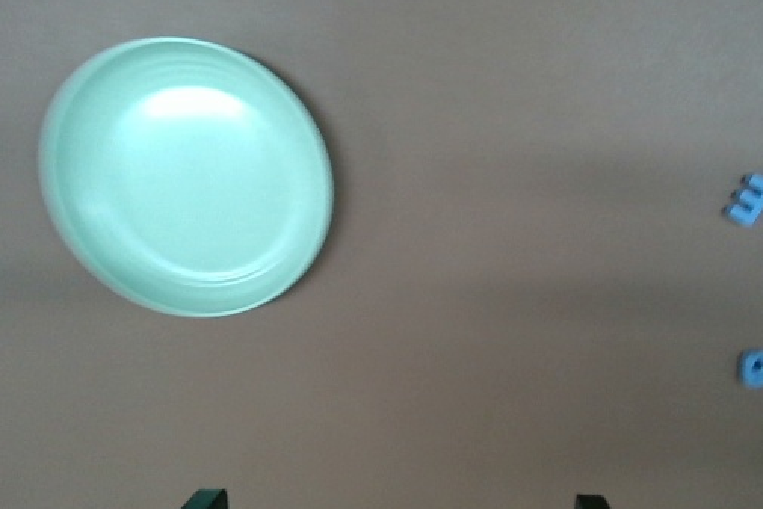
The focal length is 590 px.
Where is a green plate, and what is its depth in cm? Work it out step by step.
Pixel: (185, 168)
Opposite edges: (41, 177), (330, 177)
Size in the image = 330 − 41 = 289 px
Actual size ≈ 20.8 cm
Depth = focal length × actual size ÷ size in the image = 590 × 20.8 ÷ 289 = 42.5 cm
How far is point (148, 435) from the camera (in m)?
0.512
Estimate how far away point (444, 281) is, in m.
0.484
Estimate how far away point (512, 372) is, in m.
0.517
